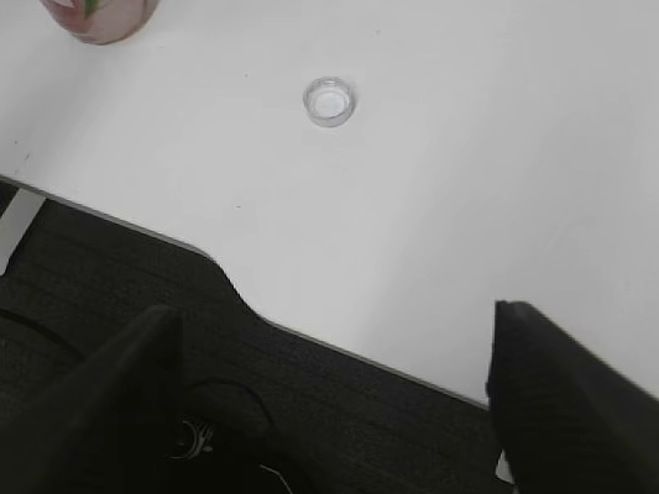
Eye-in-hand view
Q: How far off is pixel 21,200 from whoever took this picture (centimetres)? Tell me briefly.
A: It's 120.9 cm away.
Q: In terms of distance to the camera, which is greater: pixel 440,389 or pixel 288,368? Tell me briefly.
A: I'd go with pixel 288,368.
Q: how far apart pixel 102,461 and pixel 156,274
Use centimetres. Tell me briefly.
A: Roughly 110.2 cm in a straight line.
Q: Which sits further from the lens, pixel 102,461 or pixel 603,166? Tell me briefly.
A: It would be pixel 603,166.
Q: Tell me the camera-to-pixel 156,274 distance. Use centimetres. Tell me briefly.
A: Pixel 156,274 sits about 114.8 cm away.
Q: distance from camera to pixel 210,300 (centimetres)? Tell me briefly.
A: The camera is 112.1 cm from pixel 210,300.
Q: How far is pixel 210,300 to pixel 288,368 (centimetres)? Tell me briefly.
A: They're about 19.3 cm apart.
